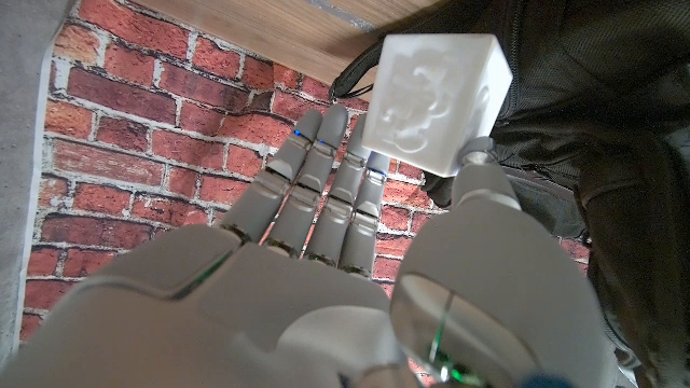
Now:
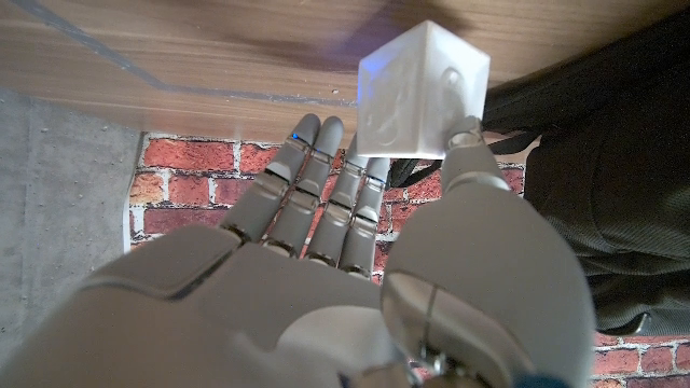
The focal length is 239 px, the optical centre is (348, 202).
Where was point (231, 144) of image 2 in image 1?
[187, 32]
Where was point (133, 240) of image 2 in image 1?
[51, 96]
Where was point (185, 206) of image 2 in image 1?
[123, 81]
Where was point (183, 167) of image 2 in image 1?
[127, 38]
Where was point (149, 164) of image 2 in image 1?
[85, 18]
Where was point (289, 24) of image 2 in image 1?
out of view
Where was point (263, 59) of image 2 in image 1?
out of view
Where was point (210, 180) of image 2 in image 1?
[157, 62]
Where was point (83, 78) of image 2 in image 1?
out of view
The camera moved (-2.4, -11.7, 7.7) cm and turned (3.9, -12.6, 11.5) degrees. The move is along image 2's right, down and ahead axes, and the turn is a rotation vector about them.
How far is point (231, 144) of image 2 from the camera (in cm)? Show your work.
Same point in image 1: (187, 32)
Lens distortion: small, but non-square pixels can throw off triangulation
Depth by eye ≈ 51.2 cm
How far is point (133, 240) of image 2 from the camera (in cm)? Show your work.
Same point in image 1: (51, 96)
Lens distortion: small, but non-square pixels can throw off triangulation
Depth by eye ≈ 49.0 cm
